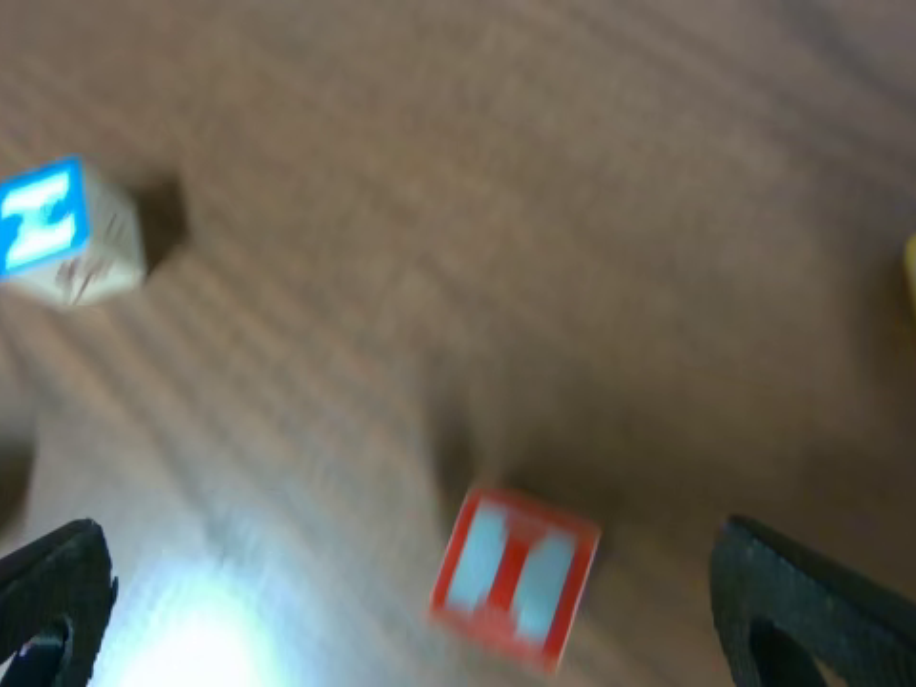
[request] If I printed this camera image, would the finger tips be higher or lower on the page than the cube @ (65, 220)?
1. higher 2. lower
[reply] 2
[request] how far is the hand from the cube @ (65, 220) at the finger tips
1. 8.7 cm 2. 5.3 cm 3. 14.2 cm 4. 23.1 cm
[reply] 3
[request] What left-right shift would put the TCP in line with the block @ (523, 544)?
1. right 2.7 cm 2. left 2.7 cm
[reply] 1
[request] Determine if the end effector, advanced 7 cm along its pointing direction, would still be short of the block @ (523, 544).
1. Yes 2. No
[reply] 2
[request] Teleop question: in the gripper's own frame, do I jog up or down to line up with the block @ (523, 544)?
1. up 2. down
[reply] 2
